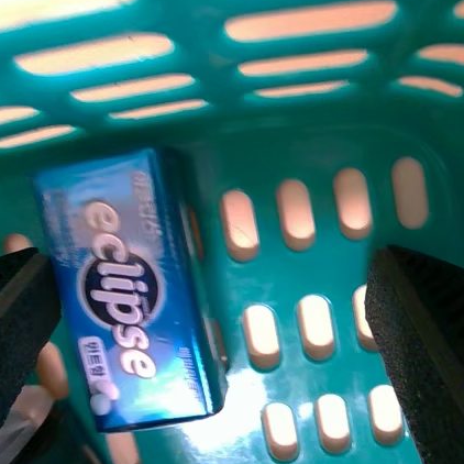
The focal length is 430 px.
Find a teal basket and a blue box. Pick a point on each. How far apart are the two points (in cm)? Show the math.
Teal basket: at (343, 108), depth ≈ 12.1 cm
Blue box: at (113, 212), depth ≈ 11.6 cm
Gap across the image ≈ 7.0 cm
Depth gap = 12.1 - 11.6 = 0.5 cm
Total distance = √(gap across the image² + depth gap²) = √(7.0² + 0.5²) = 7.0 cm
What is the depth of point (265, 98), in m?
0.107
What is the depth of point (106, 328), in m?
0.120
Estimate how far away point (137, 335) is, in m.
0.120
